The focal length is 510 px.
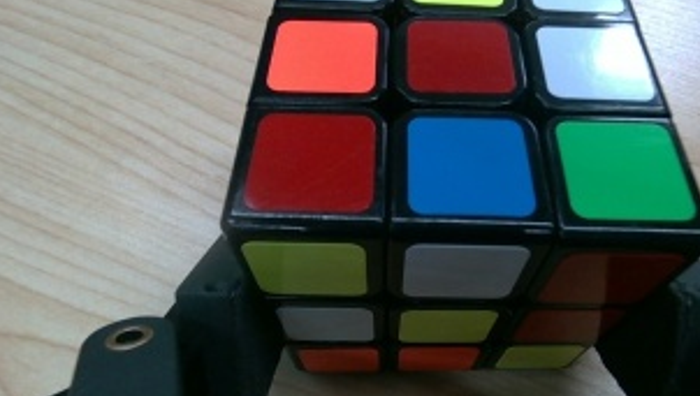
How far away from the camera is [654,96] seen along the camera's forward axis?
62 mm

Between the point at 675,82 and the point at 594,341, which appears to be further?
the point at 675,82

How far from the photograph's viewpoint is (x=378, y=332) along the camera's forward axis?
0.246 feet

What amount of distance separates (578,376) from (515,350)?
0.029 metres

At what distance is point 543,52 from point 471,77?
0.037 feet

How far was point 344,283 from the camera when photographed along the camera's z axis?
63 mm

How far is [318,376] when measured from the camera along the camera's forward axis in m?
0.103

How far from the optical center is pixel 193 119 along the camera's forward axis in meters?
0.143

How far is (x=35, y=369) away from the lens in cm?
10.7

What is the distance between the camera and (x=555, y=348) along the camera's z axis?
7.9 centimetres

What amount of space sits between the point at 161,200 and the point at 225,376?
0.237ft

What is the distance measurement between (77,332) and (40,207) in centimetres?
3.7

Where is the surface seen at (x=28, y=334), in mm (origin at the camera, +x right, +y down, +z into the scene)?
(-67, 29, 111)

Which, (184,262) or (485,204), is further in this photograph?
(184,262)

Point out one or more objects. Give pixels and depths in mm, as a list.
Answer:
- cube (460, 151): 58 mm

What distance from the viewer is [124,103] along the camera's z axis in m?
0.147

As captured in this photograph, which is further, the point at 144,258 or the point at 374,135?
the point at 144,258

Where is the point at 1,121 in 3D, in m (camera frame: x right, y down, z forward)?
(-0.095, -0.021, 0.146)
